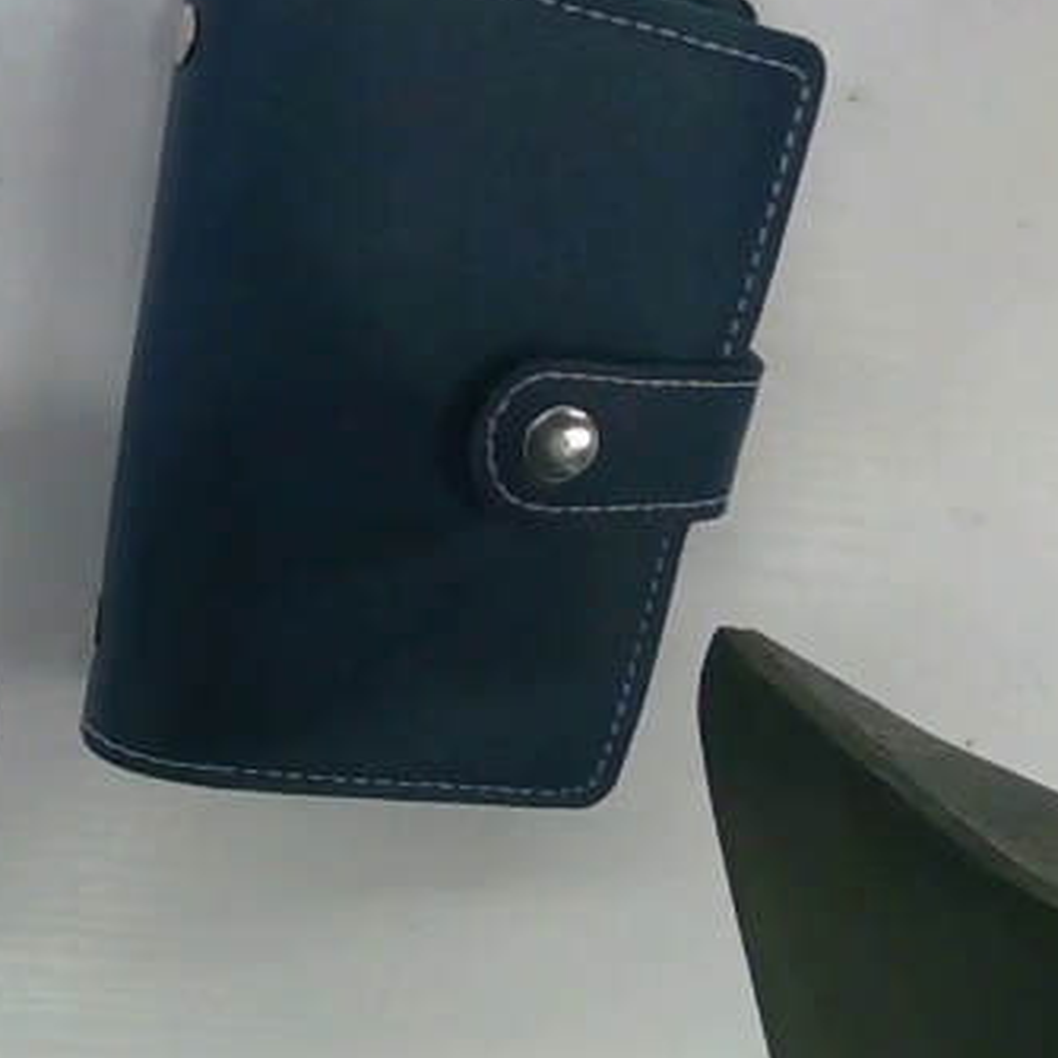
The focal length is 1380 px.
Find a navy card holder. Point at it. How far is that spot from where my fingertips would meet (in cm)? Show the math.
Where the fingertips would meet: at (333, 650), depth ≈ 14.9 cm
Navy card holder: at (483, 147), depth ≈ 15.5 cm
Forward = object depth - fingertip depth = 15.5 - 14.9 = 0.6 cm
Right of the fingertips ≈ 1.7 cm
Down from the fingertips ≈ -5.6 cm
Distance = √(forward² + right² + down²) = √(0.6² + 1.7² + (-5.6)²) = 5.9 cm
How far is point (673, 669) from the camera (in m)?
0.206
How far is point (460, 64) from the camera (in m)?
0.152
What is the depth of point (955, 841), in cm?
8.5
